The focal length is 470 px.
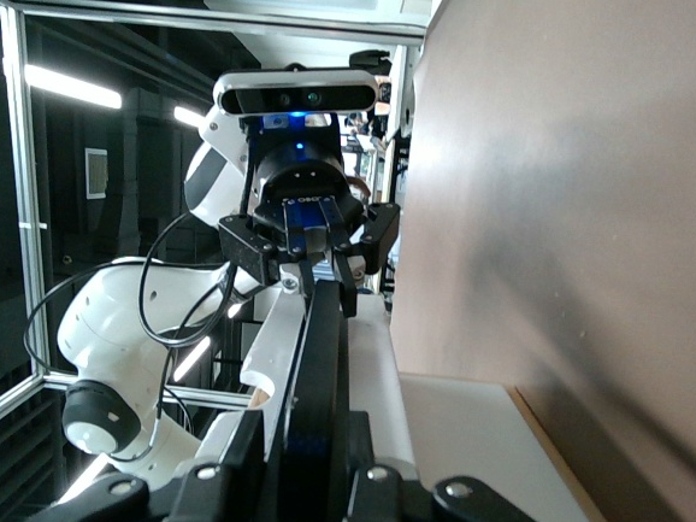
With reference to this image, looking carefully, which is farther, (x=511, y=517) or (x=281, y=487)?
(x=281, y=487)

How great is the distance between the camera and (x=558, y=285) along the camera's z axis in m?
0.33

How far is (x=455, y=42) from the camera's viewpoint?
807mm

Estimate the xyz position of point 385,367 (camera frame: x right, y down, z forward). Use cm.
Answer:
(1.9, 5.2, 23.0)

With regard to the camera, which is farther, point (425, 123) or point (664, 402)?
point (425, 123)

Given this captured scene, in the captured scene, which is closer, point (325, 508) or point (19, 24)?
point (325, 508)

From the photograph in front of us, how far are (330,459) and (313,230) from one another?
0.18 metres

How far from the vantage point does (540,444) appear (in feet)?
0.96

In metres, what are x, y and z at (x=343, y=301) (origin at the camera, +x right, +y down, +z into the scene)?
(-0.002, 0.023, 0.256)

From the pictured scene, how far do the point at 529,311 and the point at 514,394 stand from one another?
2.63 inches

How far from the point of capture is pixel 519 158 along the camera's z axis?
1.421 feet

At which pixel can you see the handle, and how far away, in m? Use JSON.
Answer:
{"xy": [318, 351], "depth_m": 0.171}

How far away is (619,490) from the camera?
0.23 metres

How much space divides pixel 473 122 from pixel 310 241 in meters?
0.41

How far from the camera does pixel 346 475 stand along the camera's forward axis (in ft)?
0.43

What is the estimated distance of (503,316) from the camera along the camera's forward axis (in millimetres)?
431

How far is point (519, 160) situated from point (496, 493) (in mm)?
377

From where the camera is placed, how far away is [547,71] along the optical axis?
15.11 inches
